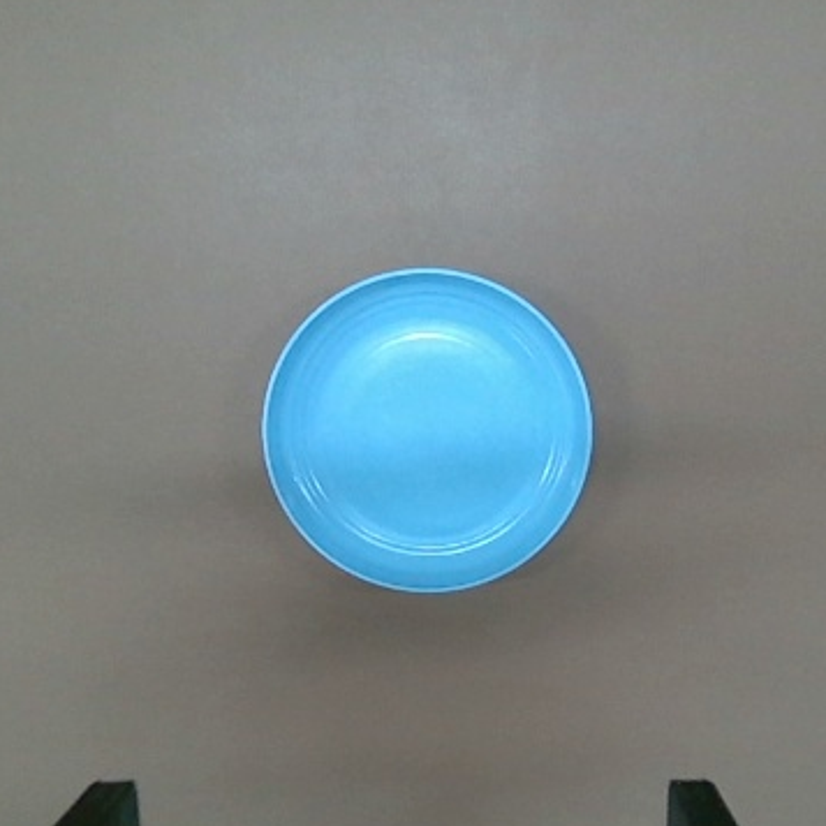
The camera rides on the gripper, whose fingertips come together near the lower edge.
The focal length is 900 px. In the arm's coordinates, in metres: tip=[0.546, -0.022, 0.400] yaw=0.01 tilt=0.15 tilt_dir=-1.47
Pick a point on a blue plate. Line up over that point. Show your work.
Blue plate: pixel (426, 433)
Where the gripper would land: (436, 410)
Offset right in the image ≈ -0.007 m
Offset up in the image ≈ -0.015 m
Image right, in the arm's axes = (cos(yaw), sin(yaw)) = (cos(0.01), sin(0.01)) = (1.000, 0.010)
Image up, in the arm's axes = (-sin(yaw), cos(yaw)) = (-0.010, 1.000)
Move = offset right × image right + offset up × image up = -0.007 × (1.000, 0.010) + (-0.015) × (-0.010, 1.000) = (-0.007, -0.015) m
New position = tip + move = (0.546, -0.022) + (-0.007, -0.015) = (0.539, -0.037) m
Length of the move = √((-0.007)² + (-0.015)²) = 0.017 m
Lined up before the move (within 0.02 m)? 0.017 < 0.02, so yes
